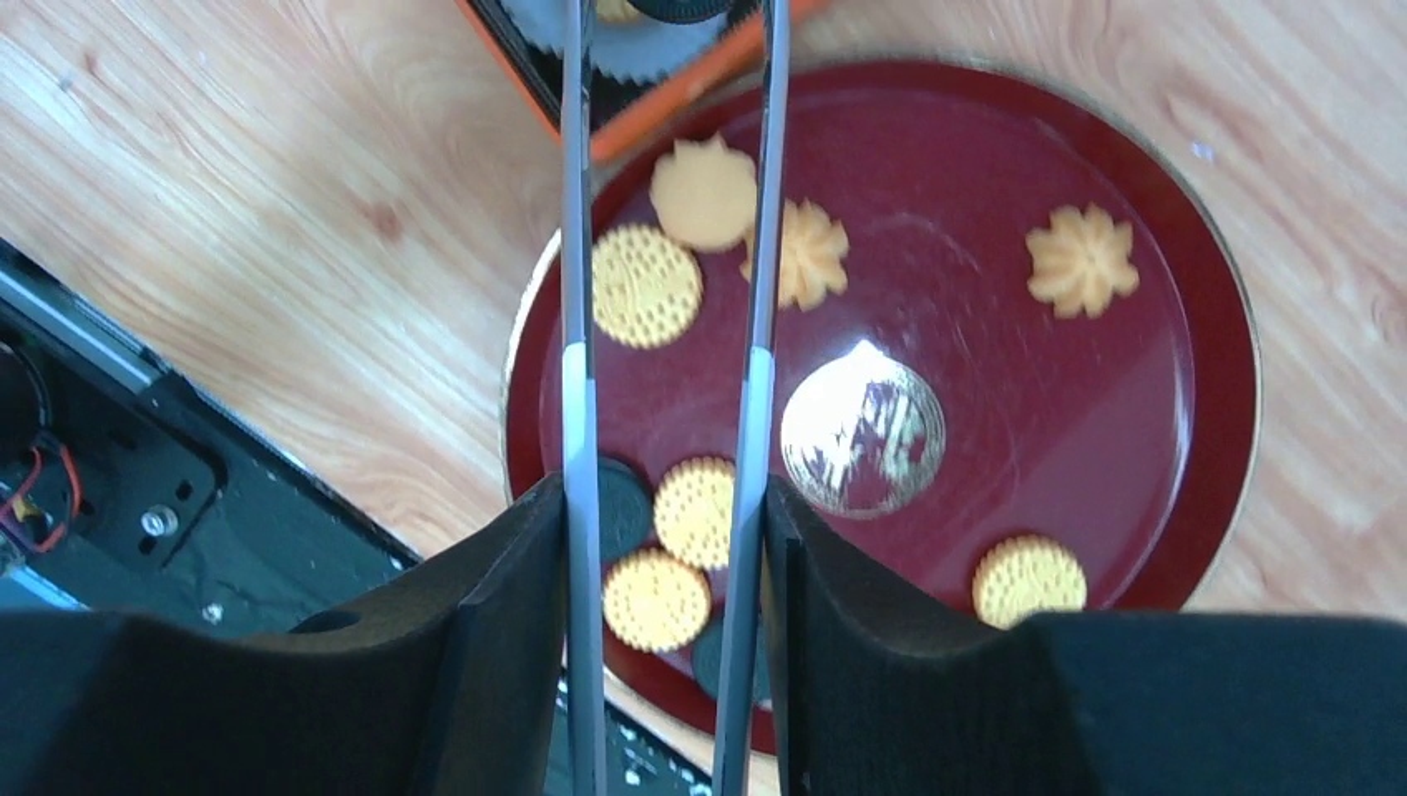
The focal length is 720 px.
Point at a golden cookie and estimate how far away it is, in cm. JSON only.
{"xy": [1082, 269], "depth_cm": 28.0}
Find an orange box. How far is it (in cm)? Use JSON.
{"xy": [647, 106], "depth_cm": 23.6}
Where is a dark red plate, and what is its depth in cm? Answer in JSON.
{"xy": [989, 422], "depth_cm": 30.5}
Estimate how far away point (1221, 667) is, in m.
0.032
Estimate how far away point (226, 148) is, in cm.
29.2
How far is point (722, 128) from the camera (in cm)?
27.3
